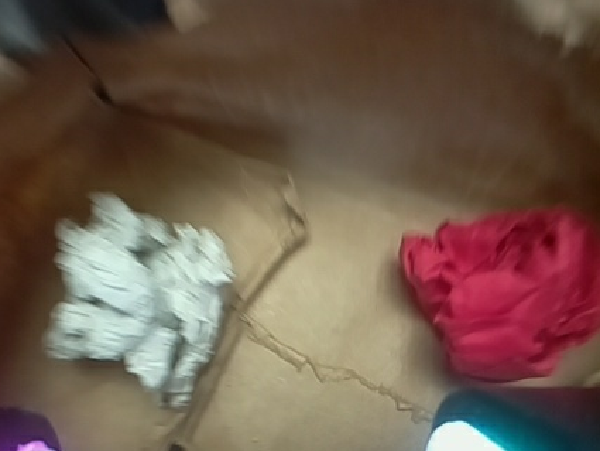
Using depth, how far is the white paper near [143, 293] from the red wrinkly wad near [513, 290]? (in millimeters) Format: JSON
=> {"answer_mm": 94}
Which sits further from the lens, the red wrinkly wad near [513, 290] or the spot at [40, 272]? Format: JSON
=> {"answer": "spot at [40, 272]"}
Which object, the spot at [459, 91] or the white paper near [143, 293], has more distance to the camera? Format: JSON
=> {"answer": "spot at [459, 91]"}
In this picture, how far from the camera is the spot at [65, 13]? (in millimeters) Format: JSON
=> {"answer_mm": 82}
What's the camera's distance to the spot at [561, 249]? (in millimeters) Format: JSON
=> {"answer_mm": 133}
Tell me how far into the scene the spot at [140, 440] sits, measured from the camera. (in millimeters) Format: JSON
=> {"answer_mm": 145}
